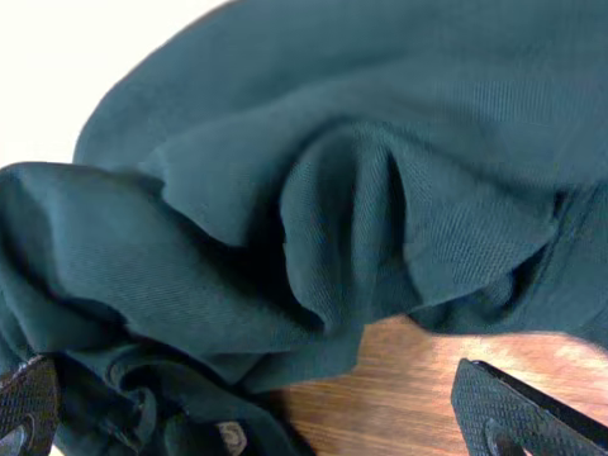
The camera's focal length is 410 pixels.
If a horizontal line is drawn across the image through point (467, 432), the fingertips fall above it.
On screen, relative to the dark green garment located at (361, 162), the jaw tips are lower.
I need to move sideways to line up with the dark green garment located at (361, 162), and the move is 1 in to the right.
